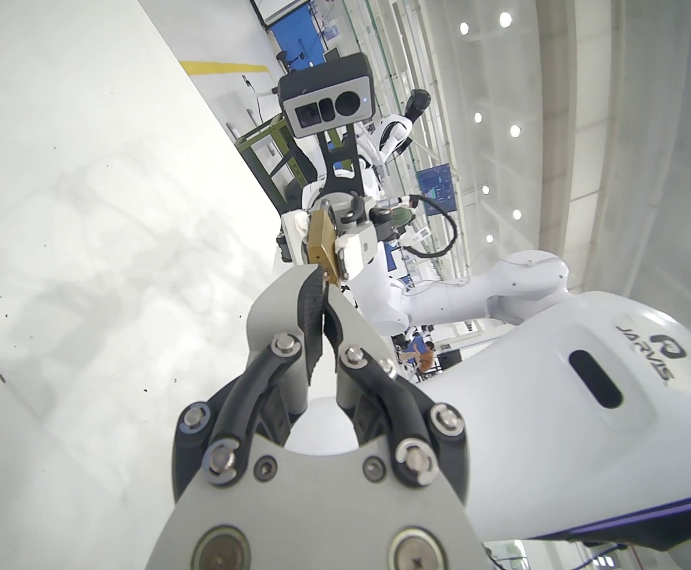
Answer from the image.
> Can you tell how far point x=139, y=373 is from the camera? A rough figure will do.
23 centimetres
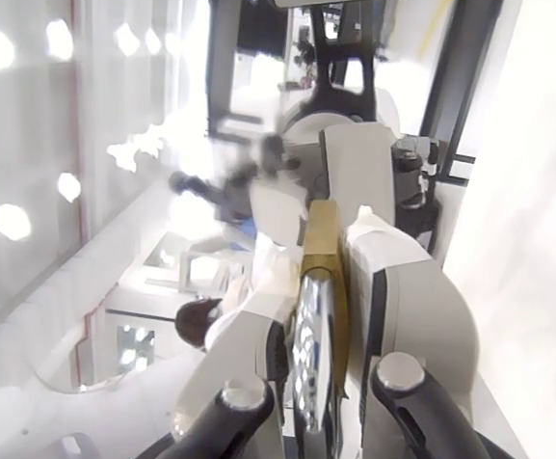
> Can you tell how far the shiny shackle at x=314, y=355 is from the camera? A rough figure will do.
10 centimetres
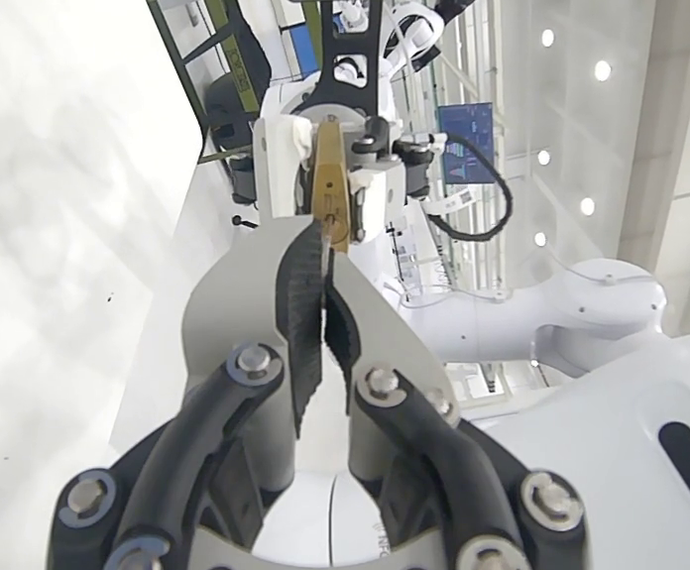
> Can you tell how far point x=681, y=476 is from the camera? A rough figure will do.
32 centimetres
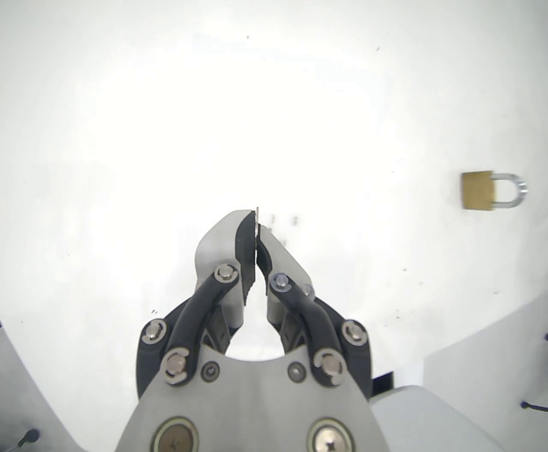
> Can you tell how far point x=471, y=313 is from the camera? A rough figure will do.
27 centimetres
